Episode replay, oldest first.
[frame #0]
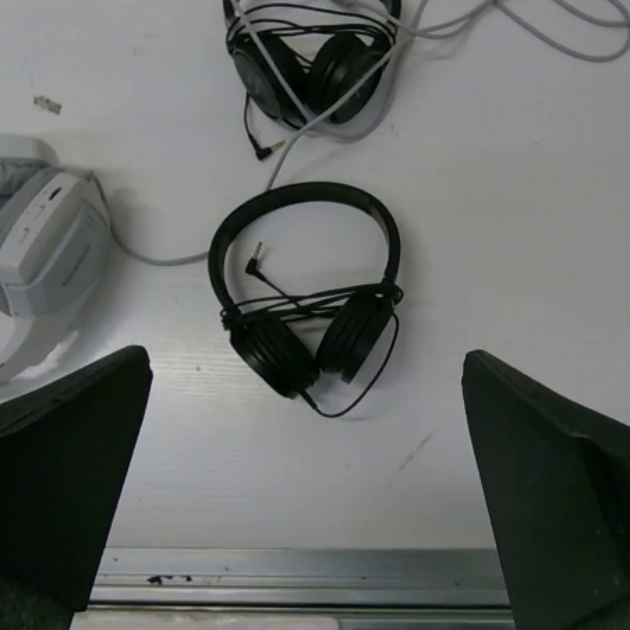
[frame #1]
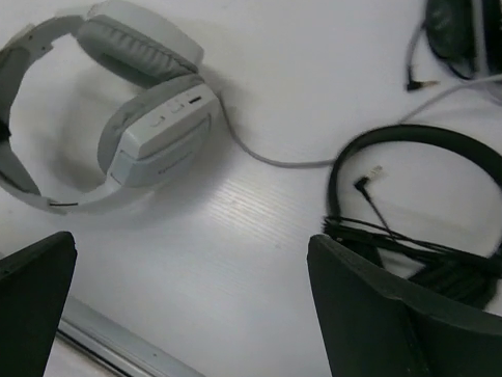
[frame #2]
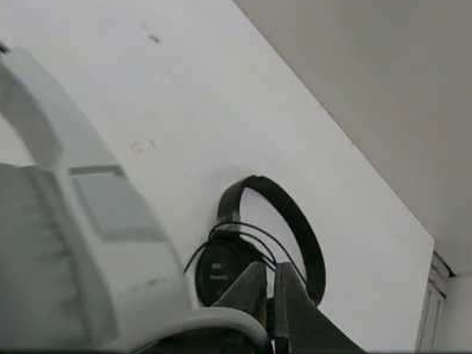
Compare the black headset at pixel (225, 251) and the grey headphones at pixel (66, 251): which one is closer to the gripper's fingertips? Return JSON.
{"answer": "grey headphones"}
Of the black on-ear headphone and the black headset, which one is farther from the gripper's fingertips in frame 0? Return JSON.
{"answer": "black headset"}
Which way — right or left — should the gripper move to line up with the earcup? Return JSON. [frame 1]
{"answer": "left"}
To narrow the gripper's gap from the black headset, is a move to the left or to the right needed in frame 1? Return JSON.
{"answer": "right"}
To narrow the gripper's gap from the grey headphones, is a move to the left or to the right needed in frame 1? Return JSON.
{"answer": "left"}
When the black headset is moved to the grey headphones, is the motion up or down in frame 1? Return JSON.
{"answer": "up"}
